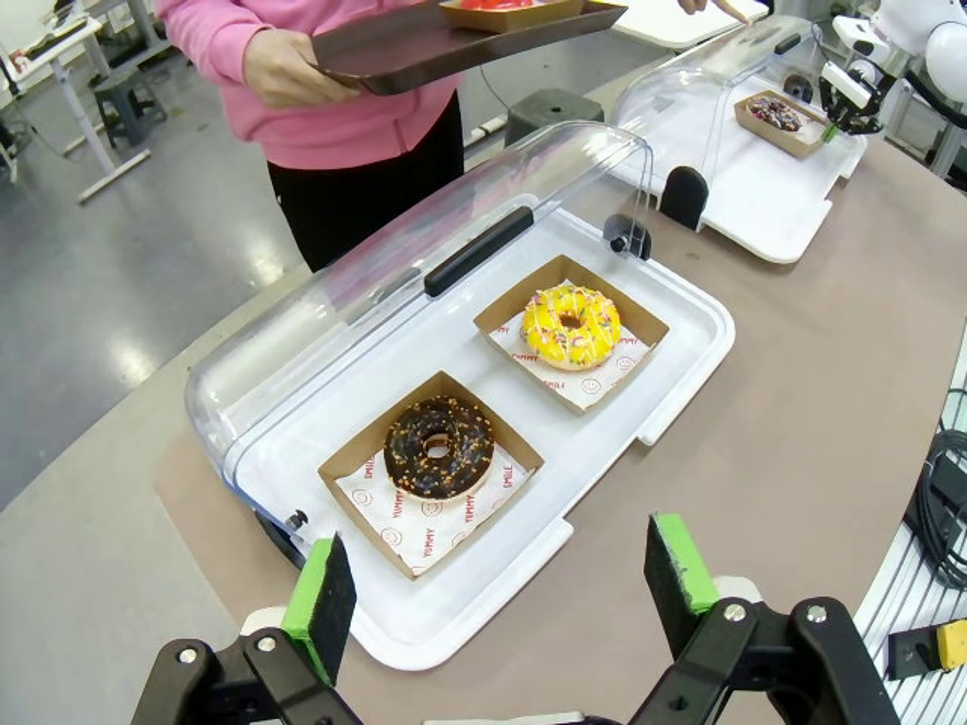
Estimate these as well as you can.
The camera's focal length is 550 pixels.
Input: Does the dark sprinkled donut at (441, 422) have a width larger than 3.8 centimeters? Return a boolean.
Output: true
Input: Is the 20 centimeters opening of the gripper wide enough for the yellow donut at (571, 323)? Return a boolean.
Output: true
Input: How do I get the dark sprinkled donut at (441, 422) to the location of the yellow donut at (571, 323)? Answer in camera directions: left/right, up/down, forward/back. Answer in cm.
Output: 12.0 centimeters right; 8.9 centimeters up; 5.7 centimeters forward
